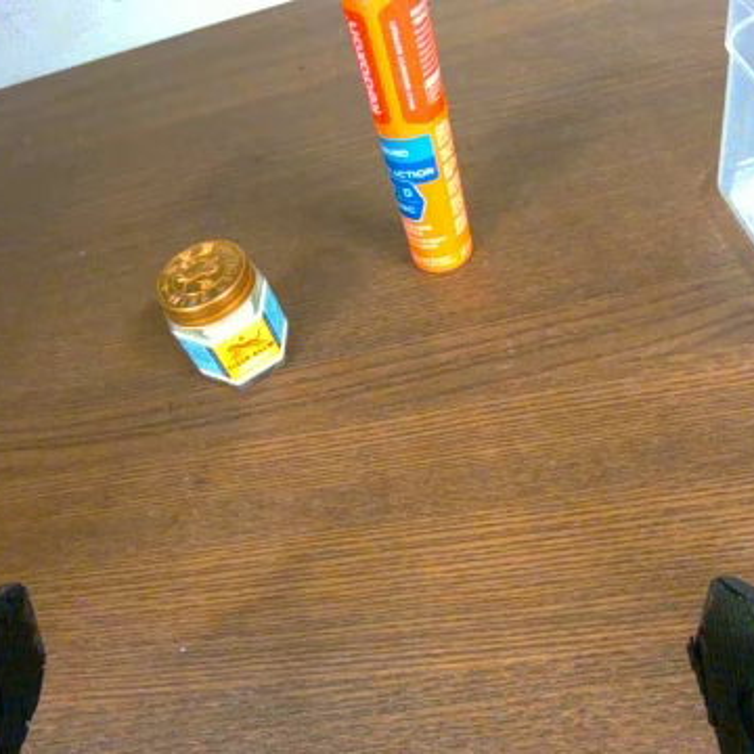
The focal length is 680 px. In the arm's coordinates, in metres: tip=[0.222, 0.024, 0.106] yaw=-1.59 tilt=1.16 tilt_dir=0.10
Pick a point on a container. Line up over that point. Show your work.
Container: at (398, 91)
Where the gripper would land: below the picture
Offset right in the picture ~ 0.000 m
Offset up in the picture ~ 0.196 m
Picture right, in the arm's axes = (cos(yaw), sin(yaw)) = (cos(-1.59), sin(-1.59)) = (-0.019, -1.000)
Picture up, in the arm's axes = (-sin(yaw), cos(yaw)) = (1.000, -0.019)
Move = offset right * picture right + offset up * picture up = 0.000 * (-0.019, -1.000) + 0.196 * (1.000, -0.019) = (0.196, -0.004) m
Target = tip + move = (0.222, 0.024) + (0.196, -0.004) = (0.418, 0.020) m
Length of the move = sqrt(0.196**2 + (-0.004)**2) = 0.196 m
Already lined up (within 0.02 m)? 0.196 >= 0.02, so no
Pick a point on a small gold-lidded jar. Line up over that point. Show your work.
Small gold-lidded jar: at (216, 296)
Where the gripper would land: below the picture
Offset right in the picture ~ -0.082 m
Offset up in the picture ~ 0.155 m
Picture right, in the arm's axes = (cos(yaw), sin(yaw)) = (cos(-1.59), sin(-1.59)) = (-0.019, -1.000)
Picture up, in the arm's axes = (-sin(yaw), cos(yaw)) = (1.000, -0.019)
Move = offset right * picture right + offset up * picture up = -0.082 * (-0.019, -1.000) + 0.155 * (1.000, -0.019) = (0.157, 0.079) m
Target = tip + move = (0.222, 0.024) + (0.157, 0.079) = (0.379, 0.103) m
Length of the move = sqrt(0.157**2 + 0.079**2) = 0.176 m
Already lined up (within 0.02 m)? 0.176 >= 0.02, so no
